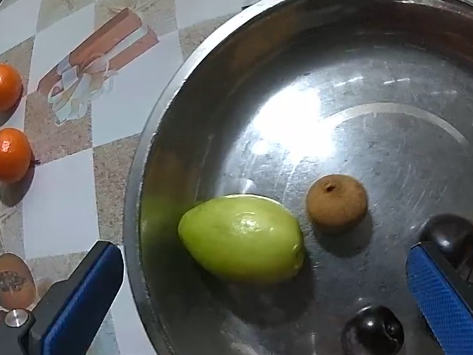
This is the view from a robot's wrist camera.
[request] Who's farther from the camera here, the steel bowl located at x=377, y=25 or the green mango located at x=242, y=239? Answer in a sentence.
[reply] The steel bowl sits farther back.
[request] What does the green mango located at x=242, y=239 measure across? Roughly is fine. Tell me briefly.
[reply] Approximately 4 cm.
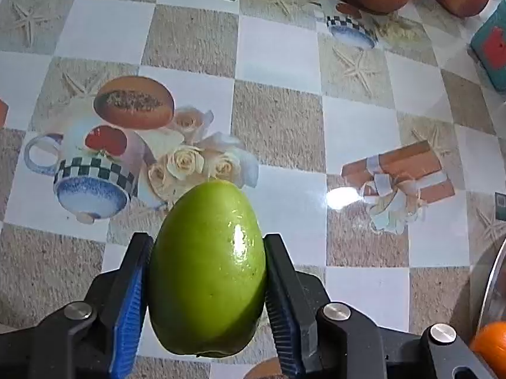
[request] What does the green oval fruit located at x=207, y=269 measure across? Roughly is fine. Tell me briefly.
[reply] Approximately 3 cm.
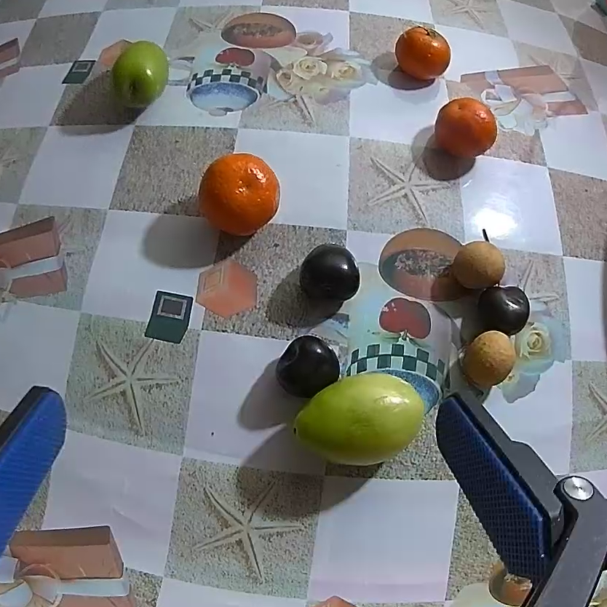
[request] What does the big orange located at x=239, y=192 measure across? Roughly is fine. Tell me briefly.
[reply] Approximately 4 cm.
